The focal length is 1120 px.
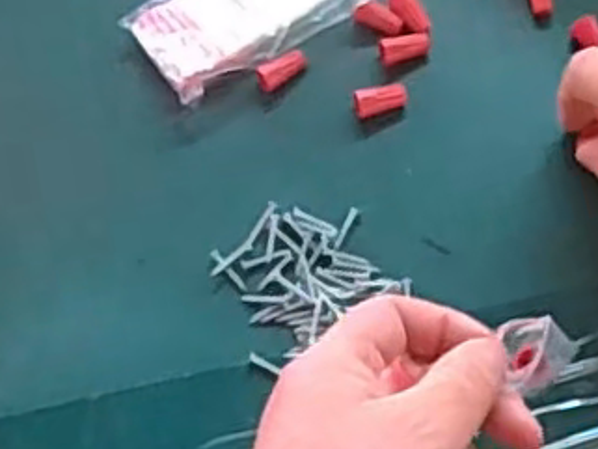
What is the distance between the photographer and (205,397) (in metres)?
0.450

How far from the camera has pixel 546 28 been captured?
50.5 centimetres

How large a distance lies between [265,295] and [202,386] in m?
0.045

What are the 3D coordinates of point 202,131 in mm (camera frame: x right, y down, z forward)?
(-42, -41, 495)

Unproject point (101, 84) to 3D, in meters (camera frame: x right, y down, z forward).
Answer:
(-0.087, -0.062, 0.507)

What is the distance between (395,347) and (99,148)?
0.642 ft

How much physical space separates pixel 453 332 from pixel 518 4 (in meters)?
0.196

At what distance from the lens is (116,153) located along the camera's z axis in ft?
1.636

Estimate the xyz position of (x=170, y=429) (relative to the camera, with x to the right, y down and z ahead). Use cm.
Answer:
(-5.0, 8.0, 44.7)

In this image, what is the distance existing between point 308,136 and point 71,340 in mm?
131

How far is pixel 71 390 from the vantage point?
0.462 meters

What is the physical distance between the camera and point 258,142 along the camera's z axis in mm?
490

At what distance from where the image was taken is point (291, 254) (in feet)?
1.542

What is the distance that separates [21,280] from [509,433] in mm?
228

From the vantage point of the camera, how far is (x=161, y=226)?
1.593 ft

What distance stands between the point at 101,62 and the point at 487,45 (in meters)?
0.173

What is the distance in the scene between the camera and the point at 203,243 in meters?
0.479

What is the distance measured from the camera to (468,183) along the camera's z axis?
48.5 cm
